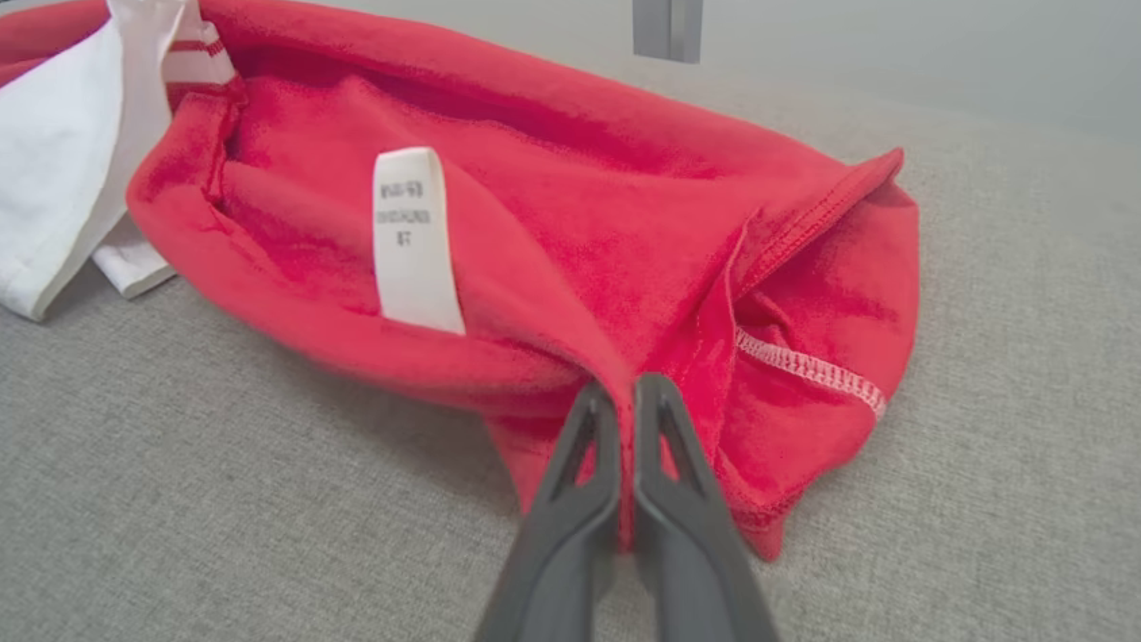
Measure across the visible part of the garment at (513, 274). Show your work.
Real size ~ 22.8 cm
Endpoints: (136, 175), (901, 377)
Size in the image = sqrt((901 - 136)**2 + (377 - 175)**2) = 791 px
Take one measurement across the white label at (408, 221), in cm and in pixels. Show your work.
Real size ~ 3.3 cm
Endpoints: (398, 150), (423, 326)
Size in the image = sqrt((423 - 398)**2 + (326 - 150)**2) = 178 px
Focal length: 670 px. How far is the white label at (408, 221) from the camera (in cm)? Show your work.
Depth = focal length * real size / size in the image = 670 * 3.3 / 178 = 12.4 cm
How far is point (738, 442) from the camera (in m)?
0.165
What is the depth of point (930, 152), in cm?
30.4
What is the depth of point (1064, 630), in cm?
14.4
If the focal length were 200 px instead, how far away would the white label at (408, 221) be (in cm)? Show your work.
Depth = focal length * real size / size in the image = 200 * 3.3 / 178 = 3.7 cm
